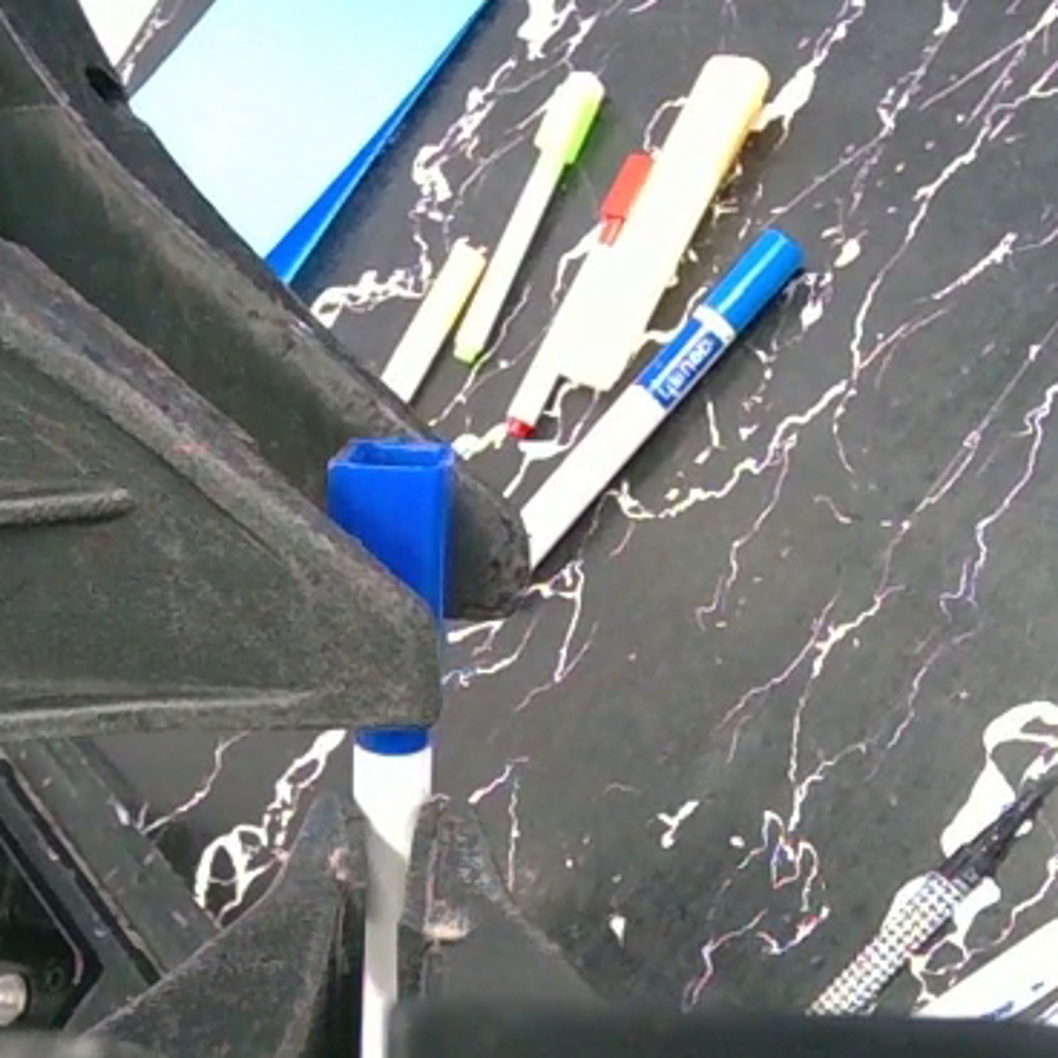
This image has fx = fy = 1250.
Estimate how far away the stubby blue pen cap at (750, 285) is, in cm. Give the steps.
Real size ≈ 3.0 cm
Edges: (722, 317), (789, 242)
Apparent size = √((789 − 722)² + (317 − 242)²) = 101 px
Distance from the camera = focal length × real size ÷ apparent size = 1250 × 3.0 ÷ 101 = 37.1 cm
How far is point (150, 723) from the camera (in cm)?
12.7
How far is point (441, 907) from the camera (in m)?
0.105
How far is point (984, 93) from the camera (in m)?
0.377
